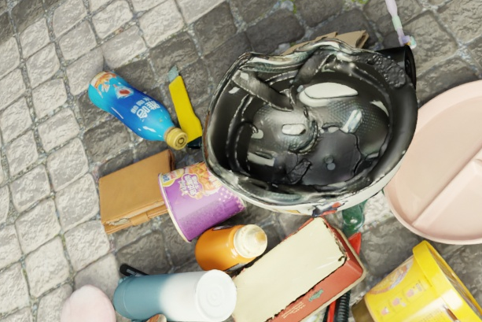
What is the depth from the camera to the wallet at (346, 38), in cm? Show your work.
Edge pixels: (280, 53), (365, 45)
Actual span across the line of sight ≈ 12.4 cm
Apparent span = √((365 − 280)² + (53 − 45)²) = 85 px
Focal length ≈ 720 px
Depth = focal length × actual span ÷ apparent span = 720 × 12.4 ÷ 85 = 105.0 cm
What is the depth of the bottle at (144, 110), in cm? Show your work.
Edge pixels: (91, 80), (186, 144)
Actual span across the line of sight ≈ 18.7 cm
Apparent span = √((186 − 91)² + (144 − 80)²) = 115 px
Depth = focal length × actual span ÷ apparent span = 720 × 18.7 ÷ 115 = 117.1 cm
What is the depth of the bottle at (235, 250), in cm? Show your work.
Edge pixels: (194, 253), (267, 243)
Actual span across the line of sight ≈ 9.7 cm
Apparent span = √((267 − 194)² + (253 − 243)²) = 74 px
Depth = focal length × actual span ÷ apparent span = 720 × 9.7 ÷ 74 = 94.4 cm
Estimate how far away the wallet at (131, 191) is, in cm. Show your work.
Edge pixels: (99, 200), (173, 168)
Actual span across the line of sight ≈ 12.6 cm
Apparent span = √((173 − 99)² + (200 − 168)²) = 81 px
Depth = focal length × actual span ÷ apparent span = 720 × 12.6 ÷ 81 = 112.0 cm
